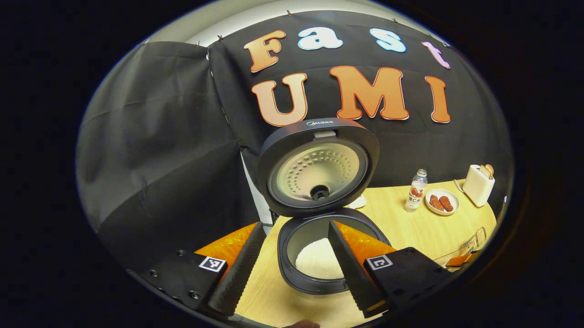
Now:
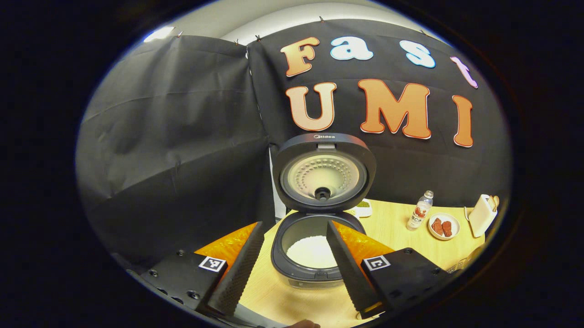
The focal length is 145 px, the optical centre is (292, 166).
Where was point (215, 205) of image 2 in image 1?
[197, 223]
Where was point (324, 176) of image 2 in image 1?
[320, 173]
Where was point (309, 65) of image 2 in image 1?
[275, 58]
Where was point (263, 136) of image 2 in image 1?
[233, 140]
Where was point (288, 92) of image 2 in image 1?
[254, 88]
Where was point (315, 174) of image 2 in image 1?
[310, 172]
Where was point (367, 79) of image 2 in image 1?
[338, 66]
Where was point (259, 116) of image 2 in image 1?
[224, 119]
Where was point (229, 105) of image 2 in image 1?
[191, 110]
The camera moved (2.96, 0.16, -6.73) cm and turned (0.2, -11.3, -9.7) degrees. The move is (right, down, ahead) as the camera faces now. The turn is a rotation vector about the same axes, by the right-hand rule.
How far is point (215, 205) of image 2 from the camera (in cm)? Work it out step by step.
Same point in image 1: (197, 223)
Lens distortion: too large to triangulate
Depth ≈ 70.8 cm
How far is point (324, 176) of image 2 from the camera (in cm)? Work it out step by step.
Same point in image 1: (320, 173)
Lens distortion: small
With the camera's turn undone = (320, 173) rotated by (-0.2, 11.3, 9.7) degrees = (349, 181)
Parallax in x = 349 − 324 = 25 px
Pixels from centre = 349 − 292 = 57 px
Depth = (focal length × move right − pixels from centre × move ahead) / parallax = (145 × 2.96 − 57 × (-6.73)) / 25 = (429.2 − (-383.61)) / 25 = 812.81 / 25 = 32.5 cm
